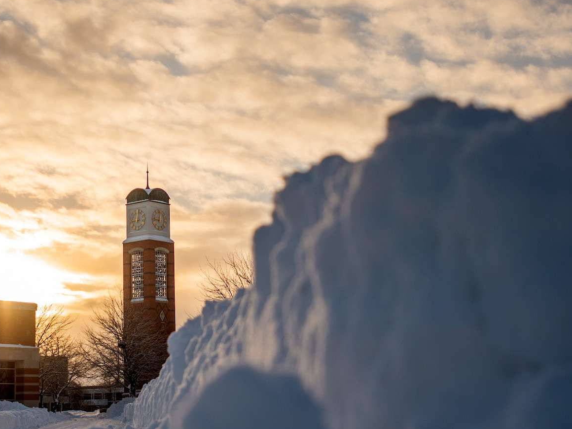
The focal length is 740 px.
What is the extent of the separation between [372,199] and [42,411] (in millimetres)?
38327

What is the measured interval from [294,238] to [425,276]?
90.4 inches

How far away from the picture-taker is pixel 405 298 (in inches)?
189

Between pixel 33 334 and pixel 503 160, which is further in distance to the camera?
pixel 33 334

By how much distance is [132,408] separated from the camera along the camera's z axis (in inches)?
1257

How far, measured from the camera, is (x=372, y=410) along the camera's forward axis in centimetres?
472

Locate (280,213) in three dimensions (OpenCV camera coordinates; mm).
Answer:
(-59, -13, 7614)

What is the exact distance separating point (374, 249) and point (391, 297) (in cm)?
41

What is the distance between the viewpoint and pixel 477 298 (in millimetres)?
4515

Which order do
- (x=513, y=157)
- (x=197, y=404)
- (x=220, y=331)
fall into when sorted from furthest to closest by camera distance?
(x=220, y=331) > (x=197, y=404) > (x=513, y=157)

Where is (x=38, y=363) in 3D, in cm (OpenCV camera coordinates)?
(-1579, 947, 4706)

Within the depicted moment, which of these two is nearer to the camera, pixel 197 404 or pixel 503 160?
pixel 503 160

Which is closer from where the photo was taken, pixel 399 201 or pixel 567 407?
pixel 567 407

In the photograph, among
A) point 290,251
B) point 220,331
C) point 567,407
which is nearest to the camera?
point 567,407

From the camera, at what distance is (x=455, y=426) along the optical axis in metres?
4.26

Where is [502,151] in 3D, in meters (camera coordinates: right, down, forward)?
(1.35, -0.40, 4.65)

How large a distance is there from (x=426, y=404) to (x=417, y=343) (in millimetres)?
365

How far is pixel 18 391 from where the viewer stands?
45.4 m

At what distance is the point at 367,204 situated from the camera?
17.5 ft

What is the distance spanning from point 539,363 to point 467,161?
4.30 ft

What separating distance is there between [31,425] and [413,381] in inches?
1269

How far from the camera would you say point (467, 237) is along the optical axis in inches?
182

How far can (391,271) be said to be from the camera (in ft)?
16.6
